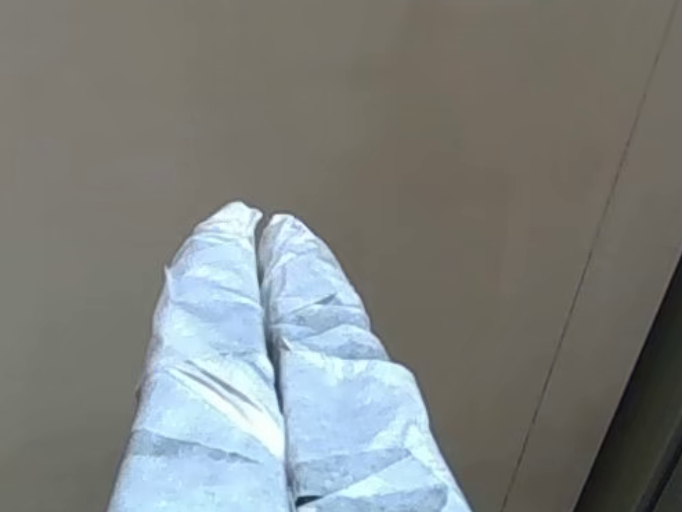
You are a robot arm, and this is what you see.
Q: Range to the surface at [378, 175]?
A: 19.2 in
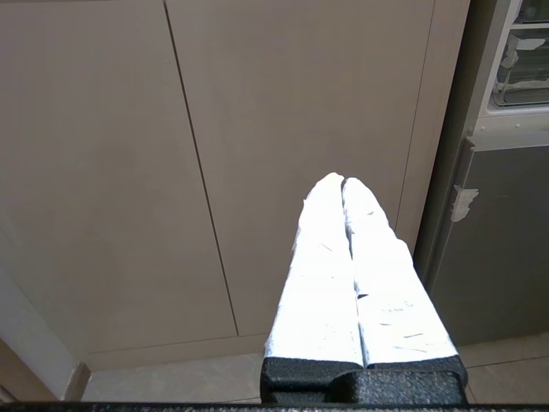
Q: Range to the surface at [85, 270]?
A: 33.3 in
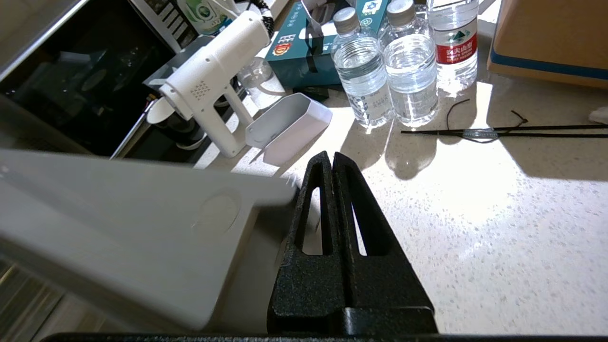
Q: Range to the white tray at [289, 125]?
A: 25.8 in
